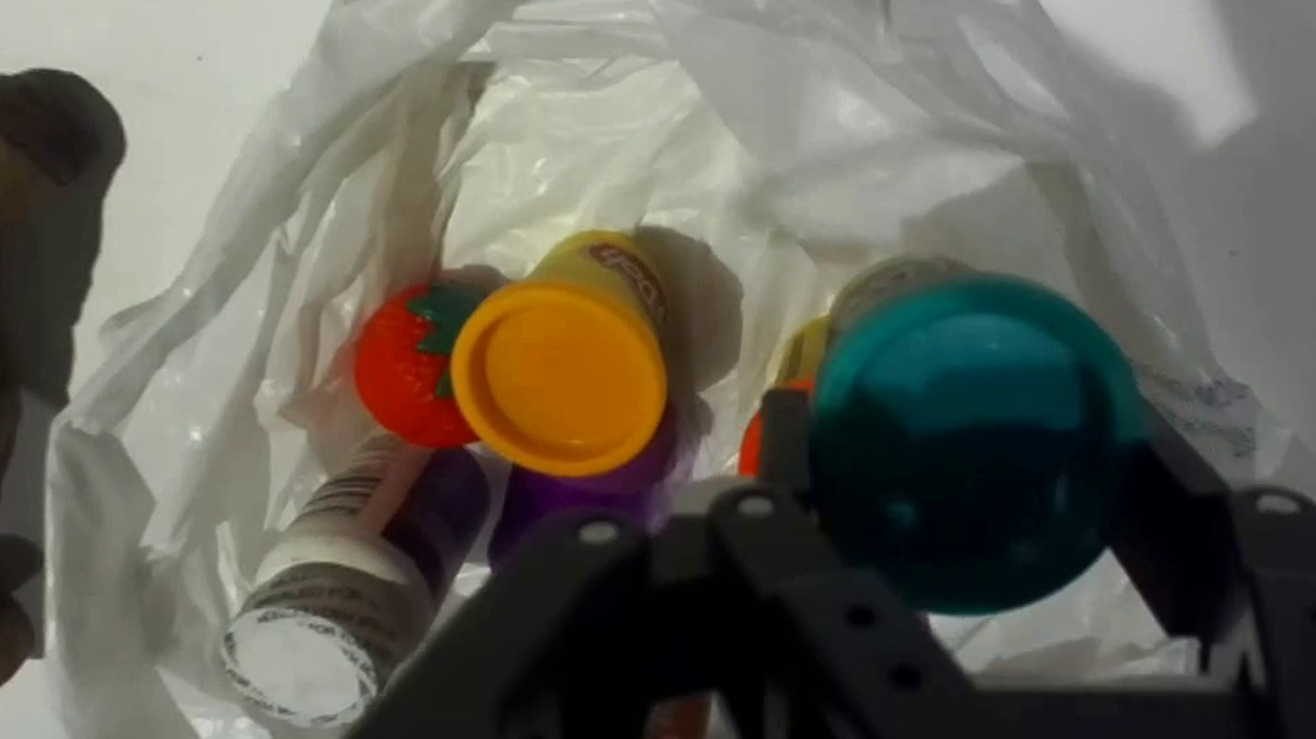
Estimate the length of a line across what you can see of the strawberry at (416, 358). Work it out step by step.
Real size ≈ 4.4 cm
Edge pixels: (411, 443), (422, 282)
Size in pixels = √((422 - 411)² + (443 - 282)²) = 161 px
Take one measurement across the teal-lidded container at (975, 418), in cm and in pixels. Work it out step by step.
Real size ≈ 4.7 cm
Edge pixels: (811, 402), (1120, 485)
Size in pixels = √((1120 - 811)² + (485 - 402)²) = 320 px
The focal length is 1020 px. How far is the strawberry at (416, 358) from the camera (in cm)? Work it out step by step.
Distance from the camera = focal length · real size / size in pixels = 1020 · 4.4 / 161 = 27.9 cm
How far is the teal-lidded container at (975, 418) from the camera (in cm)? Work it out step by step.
Distance from the camera = focal length · real size / size in pixels = 1020 · 4.7 / 320 = 15.0 cm
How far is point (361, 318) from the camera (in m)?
0.268
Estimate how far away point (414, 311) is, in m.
0.265
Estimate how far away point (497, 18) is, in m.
0.232
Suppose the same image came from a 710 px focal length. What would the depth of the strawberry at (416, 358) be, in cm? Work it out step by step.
Distance from the camera = focal length · real size / size in pixels = 710 · 4.4 / 161 = 19.4 cm
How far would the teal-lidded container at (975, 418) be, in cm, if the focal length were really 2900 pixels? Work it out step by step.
Distance from the camera = focal length · real size / size in pixels = 2900 · 4.7 / 320 = 42.6 cm
